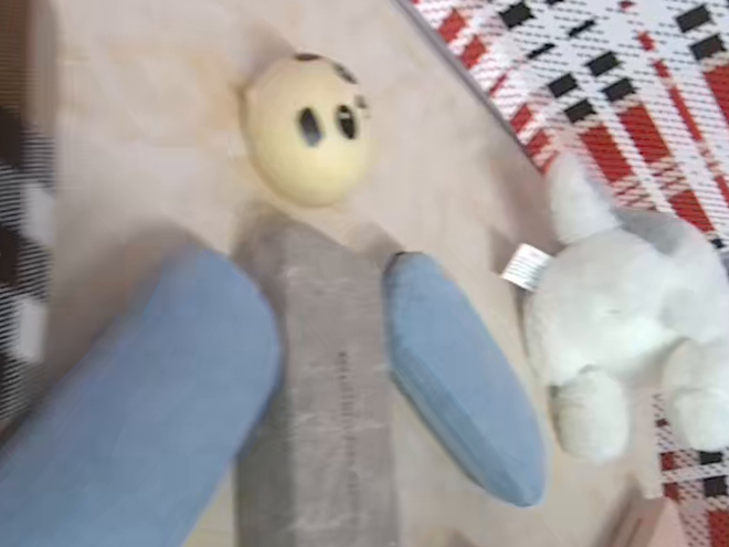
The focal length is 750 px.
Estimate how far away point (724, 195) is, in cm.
69.8
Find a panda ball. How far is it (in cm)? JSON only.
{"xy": [307, 112], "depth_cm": 33.3}
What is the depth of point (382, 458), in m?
0.32
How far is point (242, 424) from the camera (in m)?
0.26
